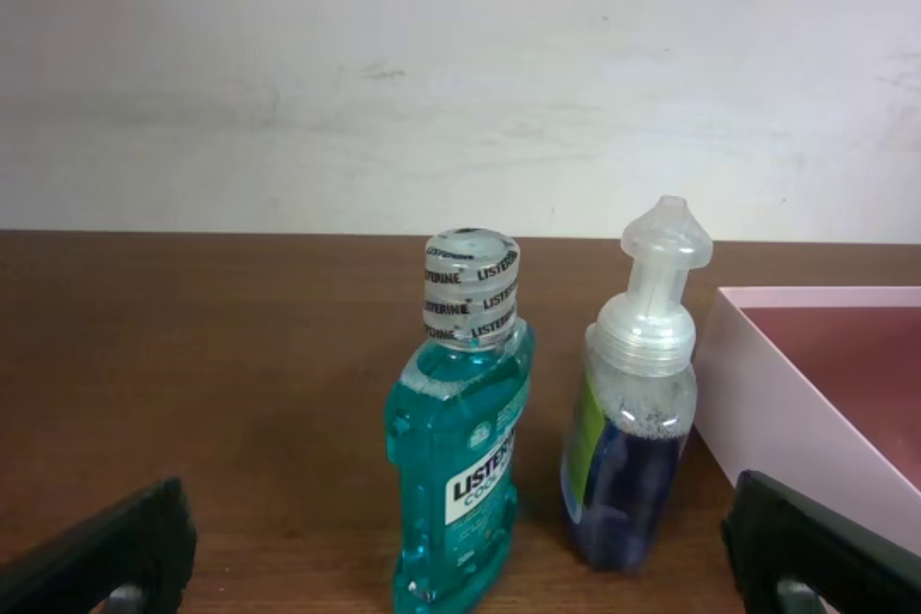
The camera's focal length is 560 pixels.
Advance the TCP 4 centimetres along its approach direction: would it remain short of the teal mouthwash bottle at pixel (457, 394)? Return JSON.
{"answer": true}
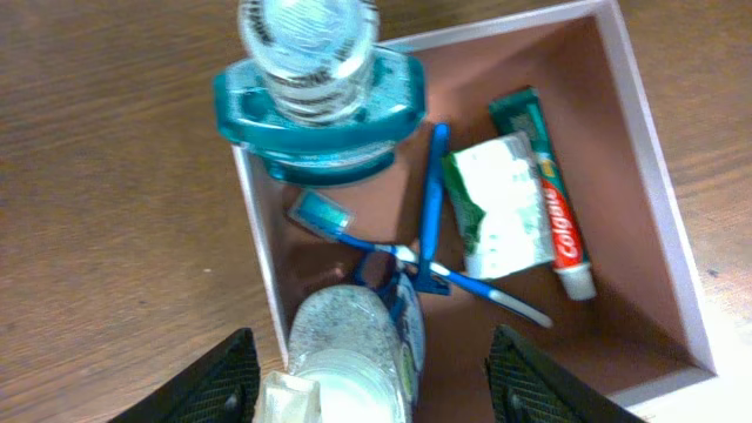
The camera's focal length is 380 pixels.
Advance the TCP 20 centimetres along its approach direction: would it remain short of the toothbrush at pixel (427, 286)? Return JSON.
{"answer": false}
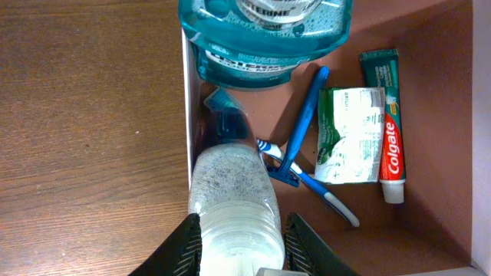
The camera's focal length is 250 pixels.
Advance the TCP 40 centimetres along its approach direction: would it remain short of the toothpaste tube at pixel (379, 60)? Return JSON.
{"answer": false}
